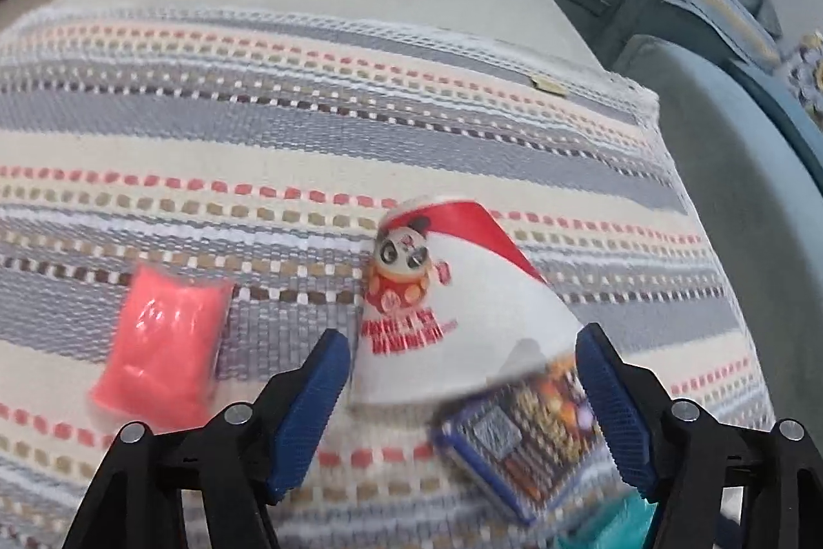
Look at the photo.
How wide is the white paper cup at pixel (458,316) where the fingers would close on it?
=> 3.4 inches
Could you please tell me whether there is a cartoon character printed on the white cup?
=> Yes, there is.
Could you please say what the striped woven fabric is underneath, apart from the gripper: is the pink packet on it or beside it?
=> The pink packet is on it.
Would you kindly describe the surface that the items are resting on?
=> The items are resting on a woven, striped fabric in cream, grey, red and other colours.
